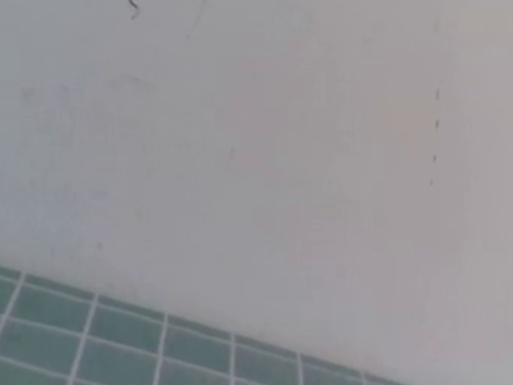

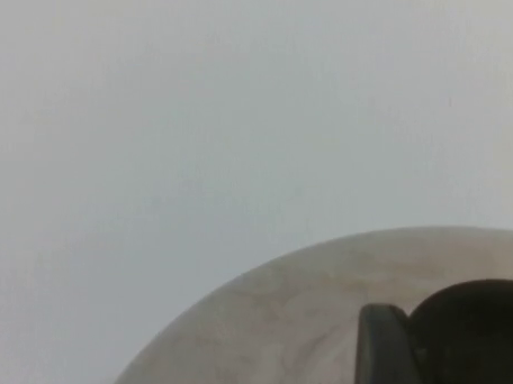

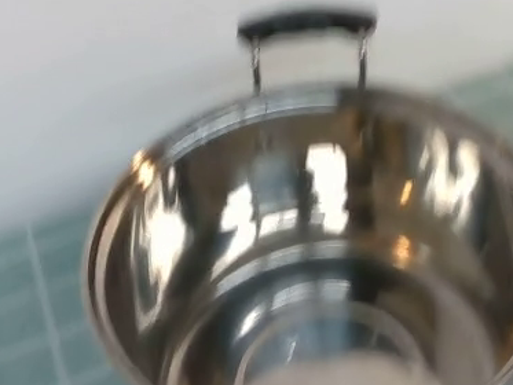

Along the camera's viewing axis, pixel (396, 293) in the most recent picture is 0.541 m out.
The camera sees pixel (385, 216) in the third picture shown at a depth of 0.539 m.
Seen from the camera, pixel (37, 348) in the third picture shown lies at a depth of 0.581 m.
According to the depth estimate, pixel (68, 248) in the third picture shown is 0.648 m from the camera.
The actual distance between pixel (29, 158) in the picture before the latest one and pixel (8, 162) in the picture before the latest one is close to 0.011 m.
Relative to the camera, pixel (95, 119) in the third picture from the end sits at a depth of 0.588 m.
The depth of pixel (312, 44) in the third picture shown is 0.628 m.
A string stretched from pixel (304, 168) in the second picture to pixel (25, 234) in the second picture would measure 0.161 m.
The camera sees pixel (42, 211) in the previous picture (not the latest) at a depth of 0.362 m.
